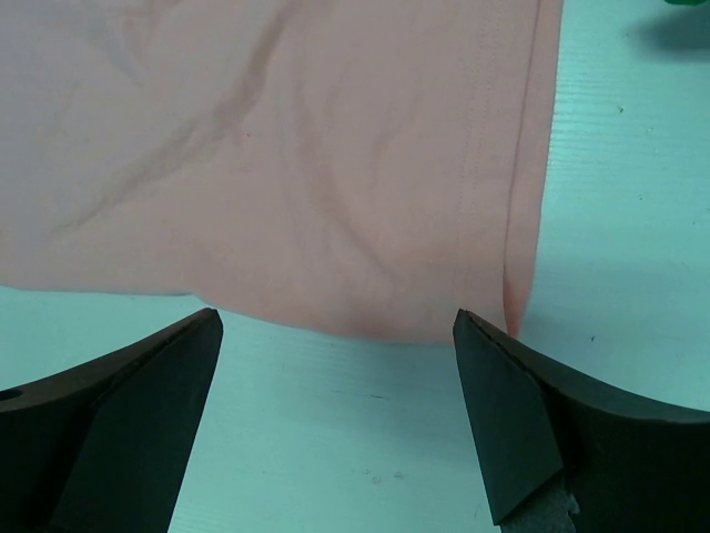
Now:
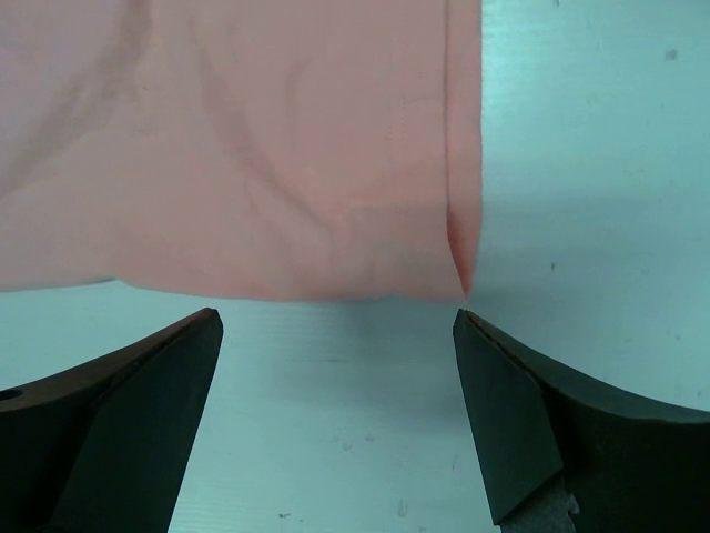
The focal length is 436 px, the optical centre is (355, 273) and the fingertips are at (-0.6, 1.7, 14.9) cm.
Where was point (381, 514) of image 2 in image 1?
out of view
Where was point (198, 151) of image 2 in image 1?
[285, 194]
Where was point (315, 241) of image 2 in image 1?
[378, 285]
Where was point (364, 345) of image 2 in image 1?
[407, 387]
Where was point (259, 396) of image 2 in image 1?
[297, 421]
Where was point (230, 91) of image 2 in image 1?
[322, 147]
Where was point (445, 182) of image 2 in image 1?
[503, 249]
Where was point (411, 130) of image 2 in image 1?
[478, 201]
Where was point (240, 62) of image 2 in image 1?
[335, 125]
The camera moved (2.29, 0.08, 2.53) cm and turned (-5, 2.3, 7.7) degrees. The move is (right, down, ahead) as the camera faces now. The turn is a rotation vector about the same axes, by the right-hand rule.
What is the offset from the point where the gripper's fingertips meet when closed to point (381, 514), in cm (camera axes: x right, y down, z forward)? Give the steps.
Same point in image 1: out of view, so can't triangulate
Depth by eye ≈ 26.6 cm
Right of the camera ≈ 1.6 cm
Down from the camera ≈ 14.9 cm
Offset = (right, down, depth) - fingertips = (1.6, 14.9, 26.6) - (-0.6, 1.7, 14.9) = (2.2, 13.2, 11.7) cm
Is that point where the fingertips would close? no
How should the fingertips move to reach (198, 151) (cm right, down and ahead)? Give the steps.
Same point in image 1: (285, 194)
Lens distortion: small
Without the rotation = (285, 194) rotated by (5, -2.3, -7.7) degrees = (253, 165)
Parallax in x = 253 - 198 = 55 px
Pixels from centre = 253 - 355 = -102 px
Depth = (focal length * move right - pixels from centre * move ahead) / parallax = (436 * 2.29 - (-102) * 2.53) / 55 = (998.44 - (-258.06)) / 55 = 1256.5 / 55 = 22.8 cm
Right of the camera = (x - centre x) * depth / focal length = (198 - 355) * 22.8 / 436 = -8.2 cm
Down from the camera = (y - centre y) * depth / focal length = (151 - 273) * 22.8 / 436 = -6.4 cm
Offset = (right, down, depth) - fingertips = (-8.2, -6.4, 22.8) - (-0.6, 1.7, 14.9) = (-7.6, -8.1, 7.9) cm
Is that point where the fingertips would close? no
